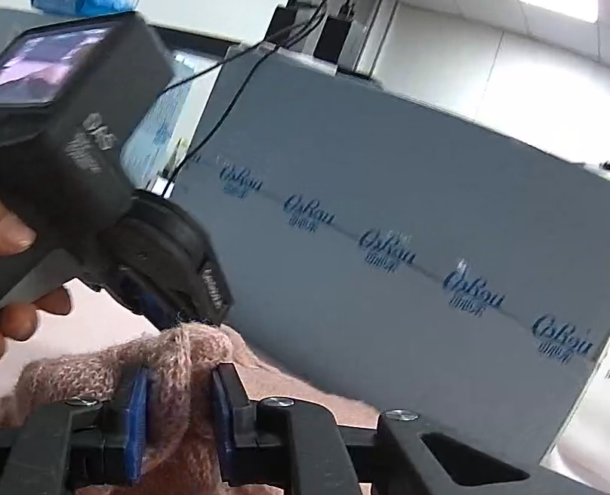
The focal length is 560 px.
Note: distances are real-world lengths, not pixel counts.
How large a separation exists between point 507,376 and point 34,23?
874 millimetres

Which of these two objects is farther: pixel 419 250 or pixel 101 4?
pixel 101 4

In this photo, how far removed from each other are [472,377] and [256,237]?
9.63 inches

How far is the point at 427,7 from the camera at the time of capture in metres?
4.054

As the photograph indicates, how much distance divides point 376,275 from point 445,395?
121 mm

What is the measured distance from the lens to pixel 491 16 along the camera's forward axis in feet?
12.249

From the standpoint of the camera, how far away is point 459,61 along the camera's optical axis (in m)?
3.966

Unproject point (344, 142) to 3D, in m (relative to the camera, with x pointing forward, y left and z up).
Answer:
(0.516, -0.038, 0.096)

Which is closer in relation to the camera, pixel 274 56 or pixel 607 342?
pixel 607 342

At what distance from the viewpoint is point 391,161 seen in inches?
19.46

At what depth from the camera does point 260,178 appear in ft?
1.815

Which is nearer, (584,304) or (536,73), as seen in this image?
(584,304)

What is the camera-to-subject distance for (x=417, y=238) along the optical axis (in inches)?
18.82

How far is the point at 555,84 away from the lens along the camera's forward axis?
3.682 meters

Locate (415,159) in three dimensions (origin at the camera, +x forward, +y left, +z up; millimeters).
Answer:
(484, -99, 75)

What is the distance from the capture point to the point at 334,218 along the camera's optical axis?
0.514 meters

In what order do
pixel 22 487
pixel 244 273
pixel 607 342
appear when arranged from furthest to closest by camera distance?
pixel 244 273 → pixel 607 342 → pixel 22 487

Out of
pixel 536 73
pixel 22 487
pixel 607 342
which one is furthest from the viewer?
pixel 536 73

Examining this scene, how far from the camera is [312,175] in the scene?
0.528 meters

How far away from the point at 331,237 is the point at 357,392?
0.466 feet

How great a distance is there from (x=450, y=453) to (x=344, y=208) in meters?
0.432

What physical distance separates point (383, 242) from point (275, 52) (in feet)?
0.751

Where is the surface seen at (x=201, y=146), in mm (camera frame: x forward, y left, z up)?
(587, 108, 108)
